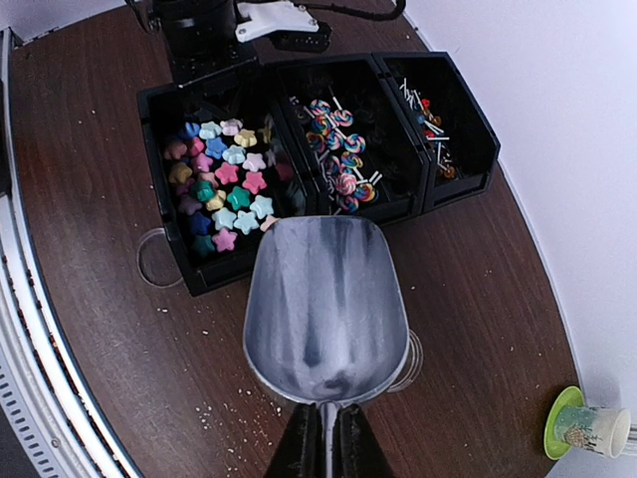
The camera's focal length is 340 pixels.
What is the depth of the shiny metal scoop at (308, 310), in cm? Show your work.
Physical span ≈ 5.6 cm
Edge pixels: (248, 307), (405, 315)
Span in pixels = sqrt((405 - 248)^2 + (315 - 307)^2) = 157 px
Distance = focal length * physical span / span in pixels = 340 * 5.6 / 157 = 12.1 cm
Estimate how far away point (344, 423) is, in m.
0.078
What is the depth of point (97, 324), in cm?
30.5
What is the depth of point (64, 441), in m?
0.255
